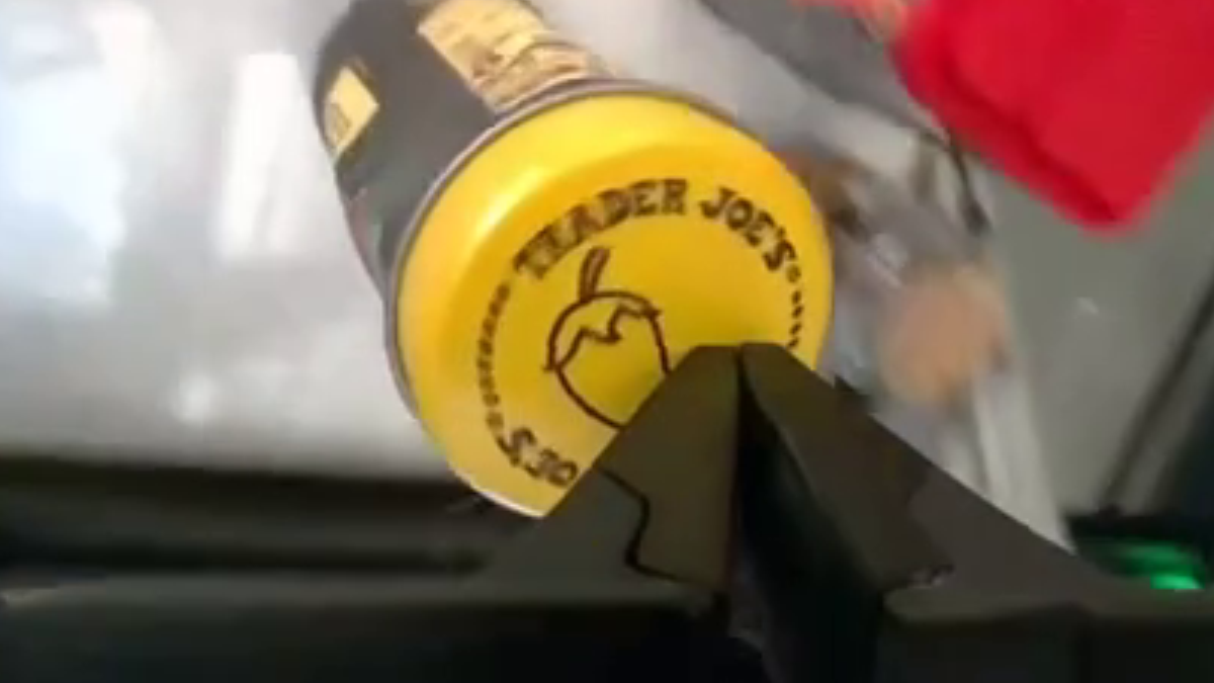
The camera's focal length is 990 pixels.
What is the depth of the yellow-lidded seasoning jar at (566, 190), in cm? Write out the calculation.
Real size ≈ 4.0 cm
Edges: (383, 293), (711, 110)
Apparent size = √((711 - 383)² + (293 - 110)²) = 376 px
Distance = focal length × real size / apparent size = 990 × 4.0 / 376 = 10.5 cm
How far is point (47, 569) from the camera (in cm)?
18.5
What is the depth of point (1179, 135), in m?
0.158
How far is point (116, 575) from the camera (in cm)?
18.9
